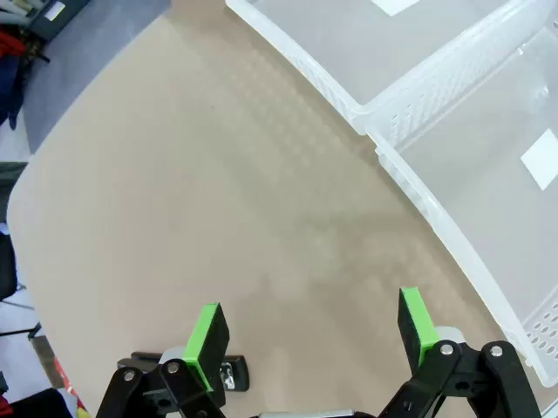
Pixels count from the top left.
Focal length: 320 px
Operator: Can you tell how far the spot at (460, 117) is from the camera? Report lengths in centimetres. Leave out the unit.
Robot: 22.7
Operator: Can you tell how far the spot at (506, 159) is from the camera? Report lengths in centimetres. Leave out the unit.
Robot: 21.4
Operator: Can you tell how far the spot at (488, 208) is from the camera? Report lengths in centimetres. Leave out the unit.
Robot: 21.5
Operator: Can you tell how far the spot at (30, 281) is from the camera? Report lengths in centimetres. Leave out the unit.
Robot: 32.6
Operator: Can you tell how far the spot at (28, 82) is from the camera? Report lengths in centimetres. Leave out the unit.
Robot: 180.1
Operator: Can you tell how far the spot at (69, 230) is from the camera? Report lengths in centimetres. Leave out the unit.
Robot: 31.2
